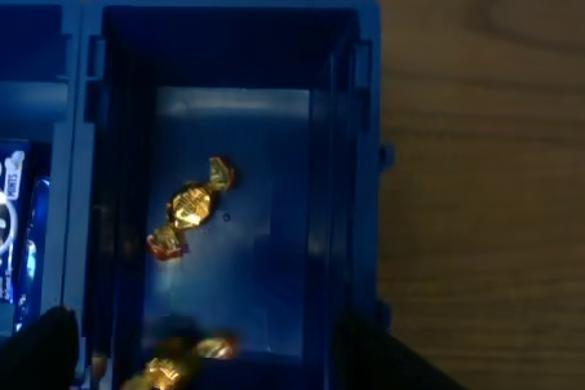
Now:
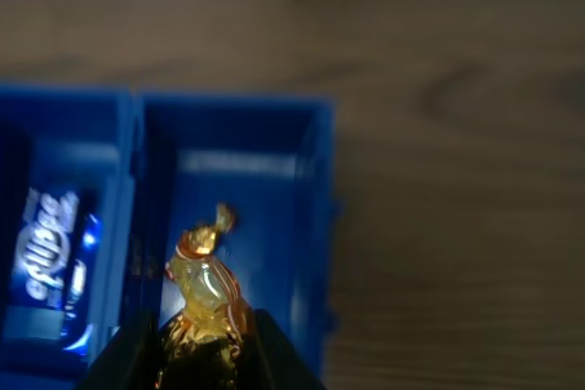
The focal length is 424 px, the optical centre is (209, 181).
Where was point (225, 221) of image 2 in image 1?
[221, 179]
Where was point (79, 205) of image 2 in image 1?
[28, 166]
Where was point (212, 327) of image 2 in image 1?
moved
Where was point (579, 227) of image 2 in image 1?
out of view
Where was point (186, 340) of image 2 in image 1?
moved
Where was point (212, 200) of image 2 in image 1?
[203, 154]
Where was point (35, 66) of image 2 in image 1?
out of view
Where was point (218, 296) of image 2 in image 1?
moved
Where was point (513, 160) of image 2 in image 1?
out of view
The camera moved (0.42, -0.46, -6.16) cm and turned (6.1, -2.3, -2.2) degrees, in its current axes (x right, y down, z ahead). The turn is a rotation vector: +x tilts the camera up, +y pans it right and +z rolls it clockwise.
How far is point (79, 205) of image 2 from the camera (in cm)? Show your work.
Match in image 1: (28, 166)
Lens distortion: small
Corrected for the turn = (28, 166) rotated by (-6.1, 2.3, 2.2) degrees = (47, 205)
Disparity in x = 47 - 79 = -32 px
Pixels from centre = 47 - 209 = -162 px
Depth = (focal length * move right - pixels from centre * move ahead) / disparity = (424 * 0.42 - (-162) * (-6.16)) / (-32) = (178.08 - 997.92) / (-32) = -819.84 / (-32) = 25.6 cm
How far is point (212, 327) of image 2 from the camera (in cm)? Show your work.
Match in image 1: it moved, so can't triangulate
Depth: about 8.1 cm
